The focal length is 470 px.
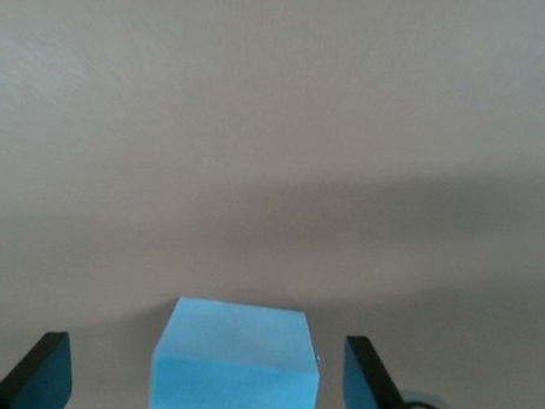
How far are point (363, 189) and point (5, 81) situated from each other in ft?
0.55

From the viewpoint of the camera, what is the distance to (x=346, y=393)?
0.15m

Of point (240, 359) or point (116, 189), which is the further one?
point (116, 189)

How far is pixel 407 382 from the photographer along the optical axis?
0.23 m

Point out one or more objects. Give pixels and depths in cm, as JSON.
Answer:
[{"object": "blue block", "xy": [234, 380], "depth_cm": 16.1}]

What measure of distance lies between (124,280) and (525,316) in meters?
0.19

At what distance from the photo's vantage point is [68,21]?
19.7cm

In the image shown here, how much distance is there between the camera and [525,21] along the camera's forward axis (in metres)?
0.20

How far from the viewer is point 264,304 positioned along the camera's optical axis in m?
0.22

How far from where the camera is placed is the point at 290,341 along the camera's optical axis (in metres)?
0.19

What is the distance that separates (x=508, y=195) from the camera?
217mm

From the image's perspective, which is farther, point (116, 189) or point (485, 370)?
point (485, 370)

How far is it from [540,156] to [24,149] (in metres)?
0.23

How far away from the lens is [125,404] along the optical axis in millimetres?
226

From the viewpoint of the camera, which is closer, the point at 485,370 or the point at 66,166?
the point at 66,166

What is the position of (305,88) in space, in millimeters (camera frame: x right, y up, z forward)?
(15, 51, 206)

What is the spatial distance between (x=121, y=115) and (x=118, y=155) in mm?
18

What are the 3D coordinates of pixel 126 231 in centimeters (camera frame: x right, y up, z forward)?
(-6.7, -1.2, 21.3)
